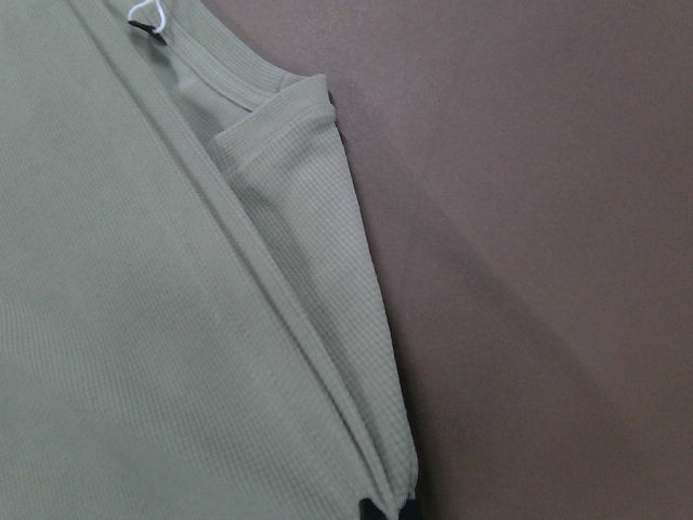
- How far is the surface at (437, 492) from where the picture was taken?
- about 18.7 cm
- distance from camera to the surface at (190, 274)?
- about 21.2 cm
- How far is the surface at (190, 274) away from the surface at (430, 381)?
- about 10.8 cm
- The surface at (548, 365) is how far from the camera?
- about 18.7 cm
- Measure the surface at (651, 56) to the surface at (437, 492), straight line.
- about 19.1 cm
